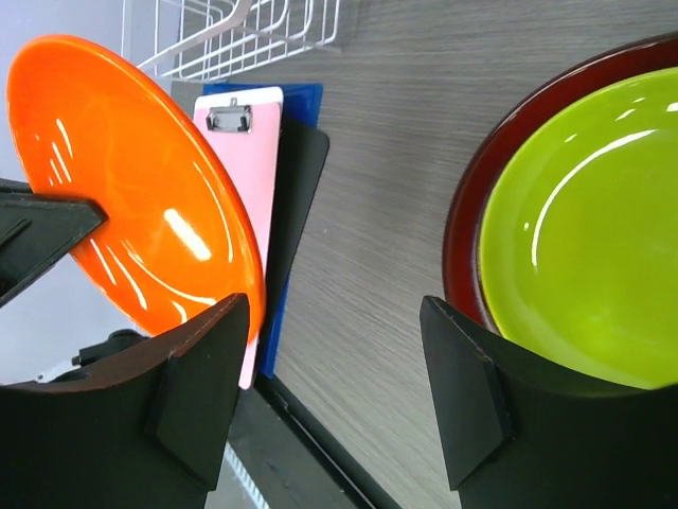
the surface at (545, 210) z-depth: 8.5 inches
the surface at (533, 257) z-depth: 8.7 inches
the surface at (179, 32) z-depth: 26.0 inches
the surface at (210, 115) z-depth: 19.8 inches
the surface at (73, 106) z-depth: 6.8 inches
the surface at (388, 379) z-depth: 12.9 inches
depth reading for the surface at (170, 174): 7.1 inches
